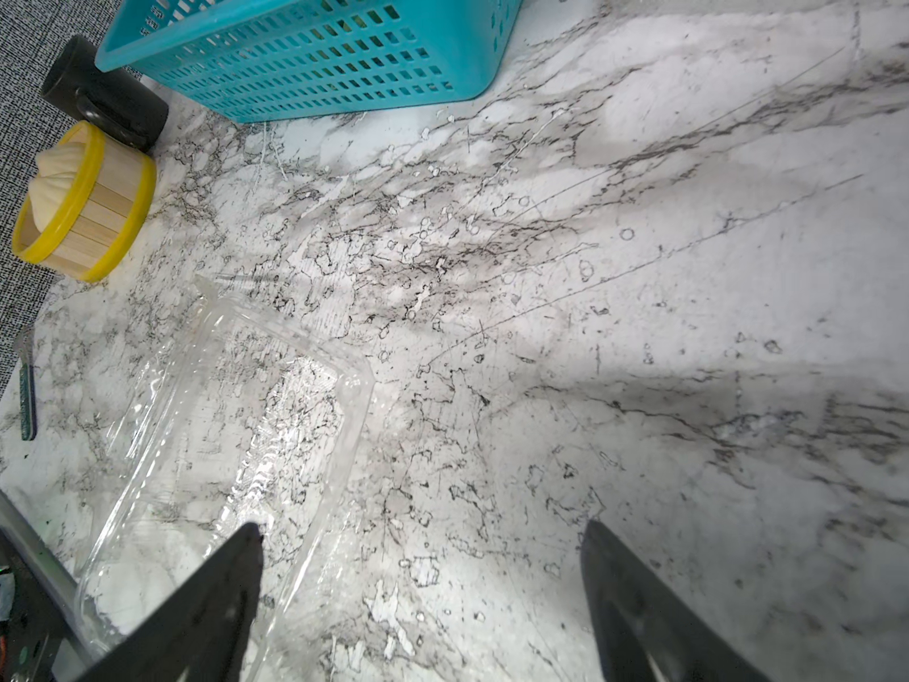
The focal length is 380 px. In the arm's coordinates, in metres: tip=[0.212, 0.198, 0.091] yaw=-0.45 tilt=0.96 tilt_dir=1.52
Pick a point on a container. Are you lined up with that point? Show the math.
Container: pixel (248, 418)
Going straight down, the gripper lands at: (515, 530)
Gap right in the picture ~ -0.179 m
Gap up in the picture ~ 0.058 m
Picture right, in the arm's axes = (cos(yaw), sin(yaw)) = (cos(-0.45), sin(-0.45)) = (0.900, -0.435)
Picture up, in the arm's axes = (-sin(yaw), cos(yaw)) = (0.435, 0.900)
Move = gap right * picture right + gap up * picture up = -0.179 * (0.900, -0.435) + 0.058 * (0.435, 0.900) = (-0.136, 0.130) m
New position = tip + move = (0.212, 0.198) + (-0.136, 0.130) = (0.076, 0.328) m
Distance to move = sqrt((-0.136)**2 + 0.130**2) = 0.188 m
Lined up (within 0.02 m)? 0.188 >= 0.02, so no
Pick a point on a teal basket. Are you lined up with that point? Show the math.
Teal basket: pixel (271, 60)
Going straight down, the gripper lands at: (515, 530)
Gap right in the picture ~ -0.120 m
Gap up in the picture ~ 0.260 m
Picture right, in the arm's axes = (cos(yaw), sin(yaw)) = (cos(-0.45), sin(-0.45)) = (0.900, -0.435)
Picture up, in the arm's axes = (-sin(yaw), cos(yaw)) = (0.435, 0.900)
Move = gap right * picture right + gap up * picture up = -0.120 * (0.900, -0.435) + 0.260 * (0.435, 0.900) = (0.005, 0.286) m
New position = tip + move = (0.212, 0.198) + (0.005, 0.286) = (0.217, 0.484) m
Distance to move = sqrt(0.005**2 + 0.286**2) = 0.286 m
Lined up (within 0.02 m)? 0.286 >= 0.02, so no
